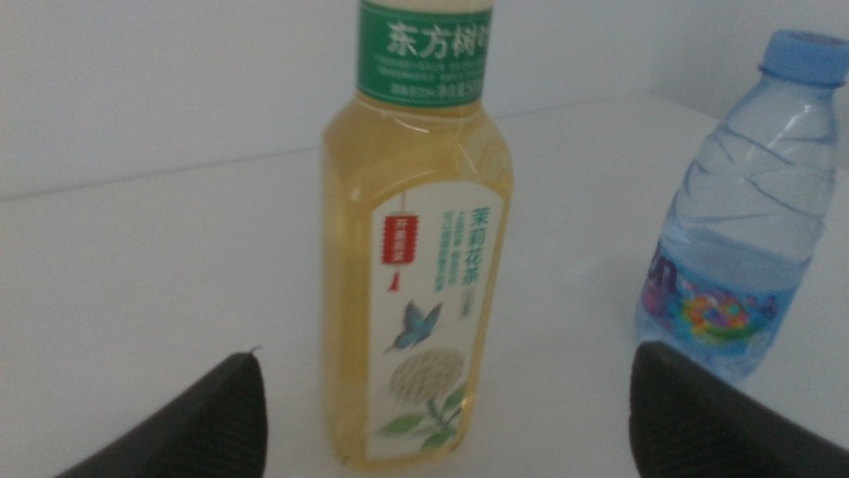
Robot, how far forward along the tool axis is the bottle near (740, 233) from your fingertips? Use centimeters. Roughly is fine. Around 14cm
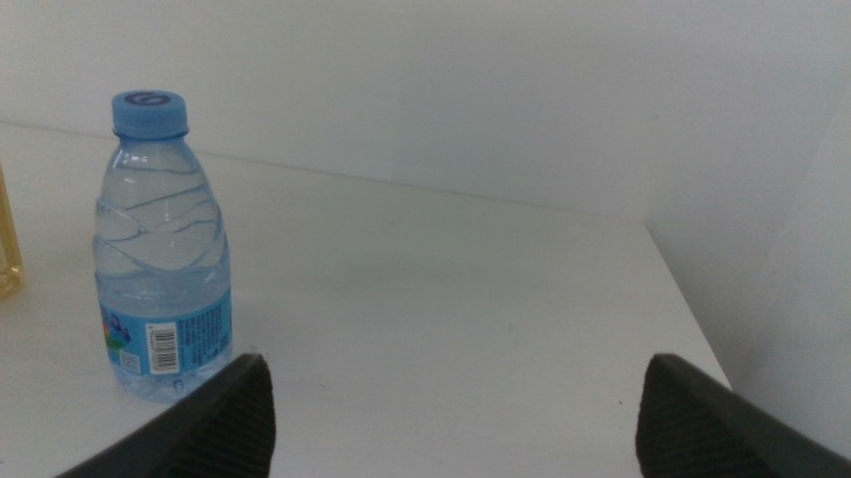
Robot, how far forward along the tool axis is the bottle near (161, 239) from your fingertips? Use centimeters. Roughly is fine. Around 17cm
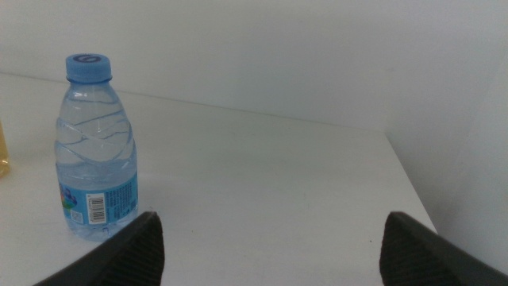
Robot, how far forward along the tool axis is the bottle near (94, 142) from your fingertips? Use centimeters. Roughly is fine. Around 17cm
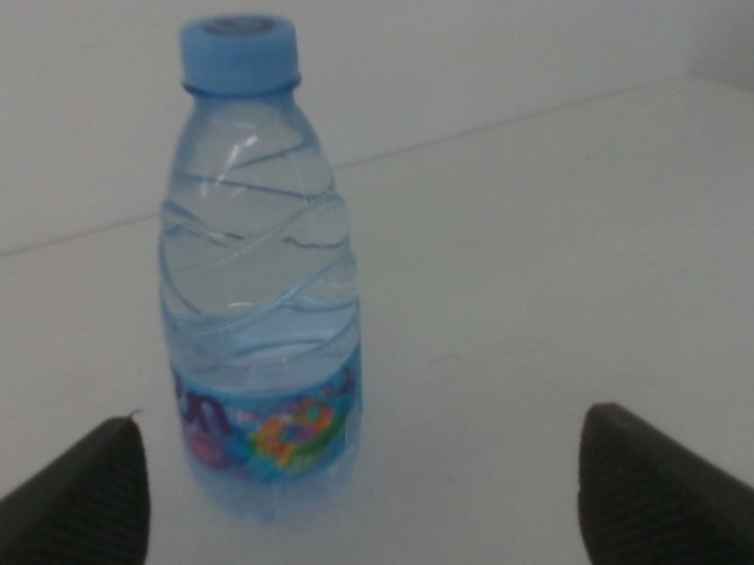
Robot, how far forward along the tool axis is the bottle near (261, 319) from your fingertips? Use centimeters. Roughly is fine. Around 9cm
